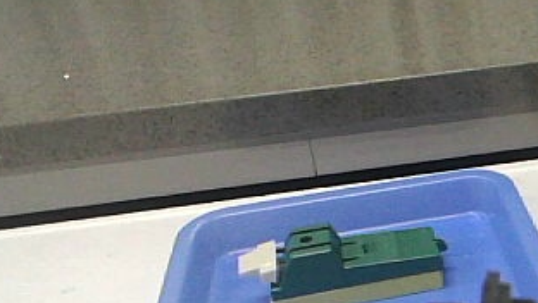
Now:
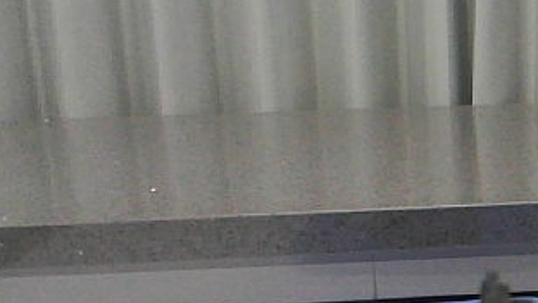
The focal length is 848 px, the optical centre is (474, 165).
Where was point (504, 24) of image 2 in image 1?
out of view
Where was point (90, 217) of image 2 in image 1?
[2, 118]
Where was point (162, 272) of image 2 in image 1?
[90, 168]
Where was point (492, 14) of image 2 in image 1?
out of view
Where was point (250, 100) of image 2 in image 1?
out of view
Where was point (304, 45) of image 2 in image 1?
out of view
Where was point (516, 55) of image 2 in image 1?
out of view
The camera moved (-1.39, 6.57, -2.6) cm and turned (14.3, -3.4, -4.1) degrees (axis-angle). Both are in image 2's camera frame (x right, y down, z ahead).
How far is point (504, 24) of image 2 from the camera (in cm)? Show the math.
In image 1: out of view, so can't triangulate
Depth ~ 119.8 cm
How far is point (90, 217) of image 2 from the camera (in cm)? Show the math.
In image 1: (2, 118)
Lens distortion: too large to triangulate
Depth ~ 72.1 cm
